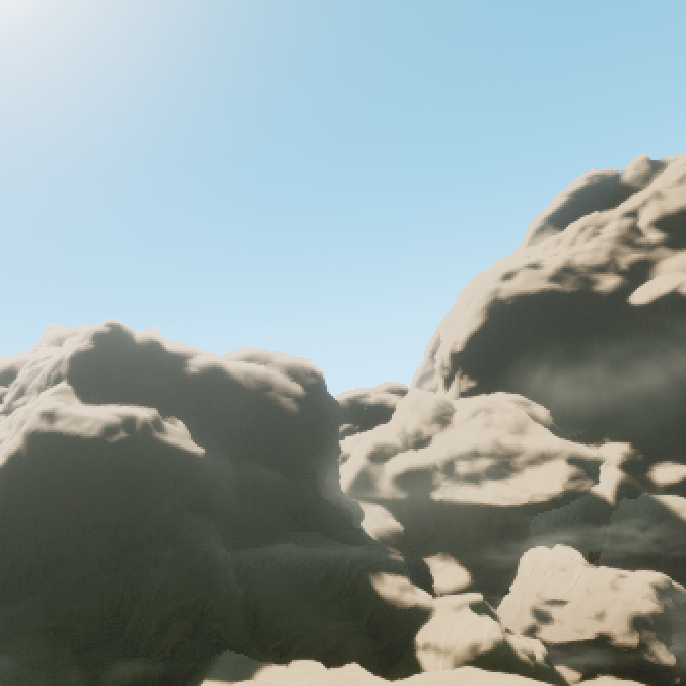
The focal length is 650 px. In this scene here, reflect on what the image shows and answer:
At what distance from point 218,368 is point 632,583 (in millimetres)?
45200

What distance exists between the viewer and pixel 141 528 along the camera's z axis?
46.5 m

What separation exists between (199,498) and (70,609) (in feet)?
45.5

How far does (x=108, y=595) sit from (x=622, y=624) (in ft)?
140

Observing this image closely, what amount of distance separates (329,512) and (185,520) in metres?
20.3

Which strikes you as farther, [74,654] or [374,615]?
[374,615]

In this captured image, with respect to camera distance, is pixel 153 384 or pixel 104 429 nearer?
pixel 104 429

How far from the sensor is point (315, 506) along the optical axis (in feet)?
211

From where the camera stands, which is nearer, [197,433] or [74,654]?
[74,654]

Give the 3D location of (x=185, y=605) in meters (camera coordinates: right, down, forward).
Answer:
(-10.42, 17.39, 41.45)

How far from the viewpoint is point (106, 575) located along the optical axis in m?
43.1

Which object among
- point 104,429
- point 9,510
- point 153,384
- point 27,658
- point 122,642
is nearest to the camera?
point 27,658

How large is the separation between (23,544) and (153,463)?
10.2 meters

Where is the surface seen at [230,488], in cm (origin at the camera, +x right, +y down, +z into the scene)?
(-1016, 1314, 5640)

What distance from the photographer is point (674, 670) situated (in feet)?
179

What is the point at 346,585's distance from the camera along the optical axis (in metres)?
50.8

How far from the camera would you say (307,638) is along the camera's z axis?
45030mm

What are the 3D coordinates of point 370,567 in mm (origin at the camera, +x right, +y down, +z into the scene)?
(1954, 18445, 52424)

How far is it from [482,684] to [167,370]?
140 ft

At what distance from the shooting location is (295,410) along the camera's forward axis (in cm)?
6901

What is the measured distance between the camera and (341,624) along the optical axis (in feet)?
154

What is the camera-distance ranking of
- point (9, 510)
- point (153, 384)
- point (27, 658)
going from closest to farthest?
point (27, 658) → point (9, 510) → point (153, 384)

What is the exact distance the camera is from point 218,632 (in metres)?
42.2
